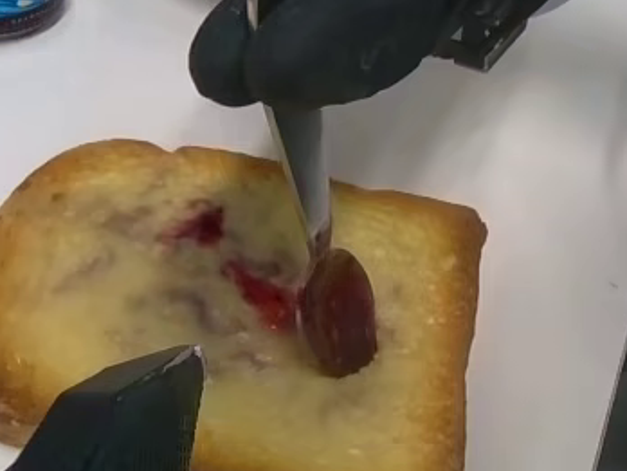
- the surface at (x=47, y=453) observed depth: 6.8 cm
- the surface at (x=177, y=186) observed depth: 22.4 cm
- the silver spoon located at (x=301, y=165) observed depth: 14.6 cm
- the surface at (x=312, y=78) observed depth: 12.1 cm
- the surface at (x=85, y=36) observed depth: 29.1 cm
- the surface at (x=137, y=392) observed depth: 7.9 cm
